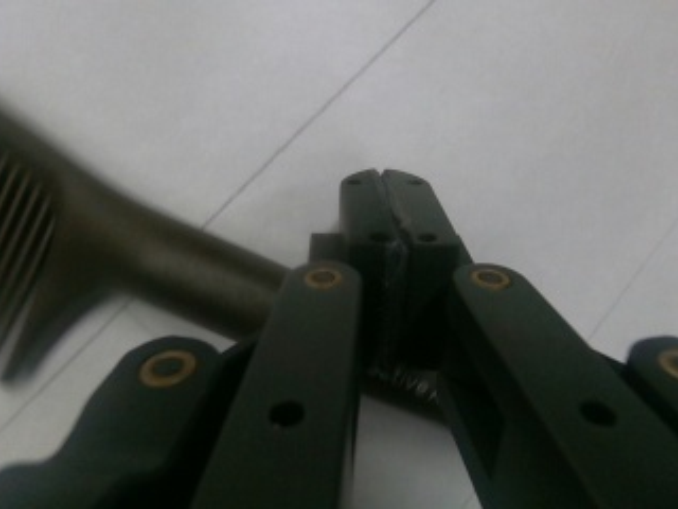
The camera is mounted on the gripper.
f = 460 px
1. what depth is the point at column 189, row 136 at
Around 10.8 centimetres.
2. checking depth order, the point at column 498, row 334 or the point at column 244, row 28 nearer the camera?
The point at column 498, row 334 is closer to the camera.
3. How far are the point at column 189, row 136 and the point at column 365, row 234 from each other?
roughly 5.2 centimetres
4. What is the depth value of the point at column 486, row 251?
I'd say 11.8 centimetres.
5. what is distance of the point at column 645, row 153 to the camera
About 12.8 centimetres.
